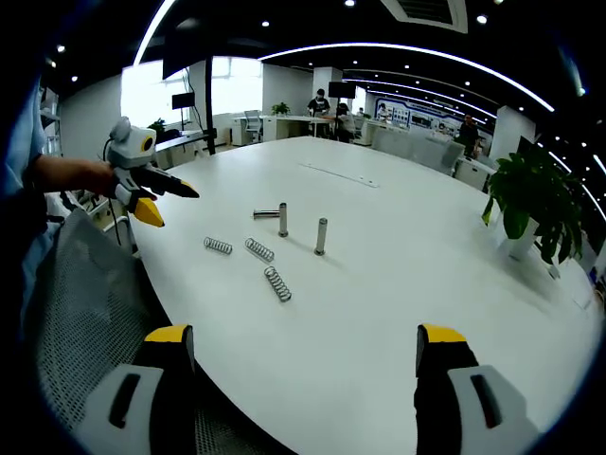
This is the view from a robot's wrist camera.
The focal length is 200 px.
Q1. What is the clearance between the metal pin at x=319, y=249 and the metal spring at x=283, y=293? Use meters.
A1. approx. 0.075 m

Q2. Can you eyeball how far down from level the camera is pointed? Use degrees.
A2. approx. 34°

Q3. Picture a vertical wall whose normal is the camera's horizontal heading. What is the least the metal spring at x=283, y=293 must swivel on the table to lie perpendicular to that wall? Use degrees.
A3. approx. 33°

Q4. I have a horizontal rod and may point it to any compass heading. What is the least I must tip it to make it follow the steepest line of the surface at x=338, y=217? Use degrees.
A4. approx. 0°

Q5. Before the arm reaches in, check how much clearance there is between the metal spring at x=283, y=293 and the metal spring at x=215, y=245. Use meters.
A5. approx. 0.073 m

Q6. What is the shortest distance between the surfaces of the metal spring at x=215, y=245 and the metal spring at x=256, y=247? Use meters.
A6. approx. 0.023 m

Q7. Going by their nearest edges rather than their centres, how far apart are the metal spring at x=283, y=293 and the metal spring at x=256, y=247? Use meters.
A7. approx. 0.026 m

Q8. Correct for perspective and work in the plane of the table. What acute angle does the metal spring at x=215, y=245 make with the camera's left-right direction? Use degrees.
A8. approx. 18°

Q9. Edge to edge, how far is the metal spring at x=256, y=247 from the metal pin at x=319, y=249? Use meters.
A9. approx. 0.063 m

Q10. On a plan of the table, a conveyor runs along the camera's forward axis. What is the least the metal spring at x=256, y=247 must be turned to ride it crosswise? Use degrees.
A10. approx. 38°

